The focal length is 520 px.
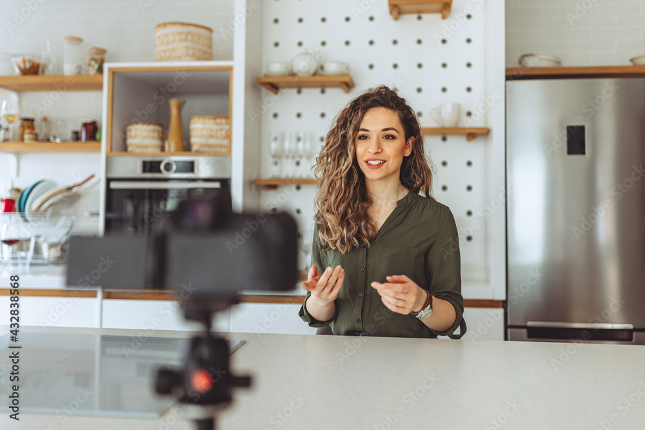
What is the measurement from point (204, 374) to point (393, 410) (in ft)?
1.28

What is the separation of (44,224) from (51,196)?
20cm

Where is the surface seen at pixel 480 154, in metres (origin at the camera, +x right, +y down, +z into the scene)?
(0.84, -0.32, 2.75)

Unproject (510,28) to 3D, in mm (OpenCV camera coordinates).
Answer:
(1091, -1081, 3010)

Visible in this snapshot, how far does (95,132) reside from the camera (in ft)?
9.84

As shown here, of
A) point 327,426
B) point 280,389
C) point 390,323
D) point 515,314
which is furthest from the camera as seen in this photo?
point 515,314

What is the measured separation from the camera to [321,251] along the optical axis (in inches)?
65.4

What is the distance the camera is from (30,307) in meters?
2.58

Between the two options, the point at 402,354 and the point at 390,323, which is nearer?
the point at 402,354

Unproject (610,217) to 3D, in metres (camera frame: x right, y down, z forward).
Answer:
(1.33, 0.01, 2.39)

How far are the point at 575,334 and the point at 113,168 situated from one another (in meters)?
2.39

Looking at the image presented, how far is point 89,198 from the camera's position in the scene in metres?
3.21

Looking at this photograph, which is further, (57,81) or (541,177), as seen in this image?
(57,81)

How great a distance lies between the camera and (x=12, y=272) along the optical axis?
2756 millimetres

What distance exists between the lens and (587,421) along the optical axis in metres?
0.70

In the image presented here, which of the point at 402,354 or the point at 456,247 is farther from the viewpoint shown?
the point at 456,247

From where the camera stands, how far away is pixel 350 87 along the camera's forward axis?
2.80 meters

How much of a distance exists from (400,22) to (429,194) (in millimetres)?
1491

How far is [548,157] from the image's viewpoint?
243cm

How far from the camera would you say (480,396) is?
783mm

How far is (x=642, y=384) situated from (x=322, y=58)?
241cm

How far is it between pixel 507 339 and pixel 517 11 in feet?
6.19

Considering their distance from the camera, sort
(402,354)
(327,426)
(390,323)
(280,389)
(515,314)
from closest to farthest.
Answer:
1. (327,426)
2. (280,389)
3. (402,354)
4. (390,323)
5. (515,314)
